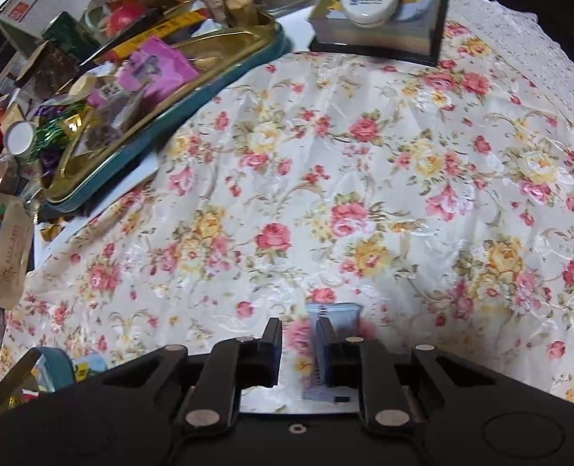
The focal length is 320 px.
Relative to the camera, is the spot at pixel (421, 121) nearer than the spot at pixel (562, 221)?

no

please estimate depth for the box seen at (407, 34)
Round it.

roughly 22 cm

camera distance: the spot at pixel (336, 398) less than the spot at pixel (158, 181)?

yes

Under 10 cm from the camera, the pale blue packet seen at (342, 314)?

no

How far does the spot at pixel (297, 35) lie from the point of view of this shot? Round it.

roughly 29 cm

Please report the distance between the lens and the spot at pixel (178, 240). Round it.

roughly 25 cm

What's the depth to the spot at pixel (243, 157)? Round it.

roughly 26 cm

distance from the box seen at (407, 34) to the spot at pixel (421, 121)? Round it.

roughly 8 cm

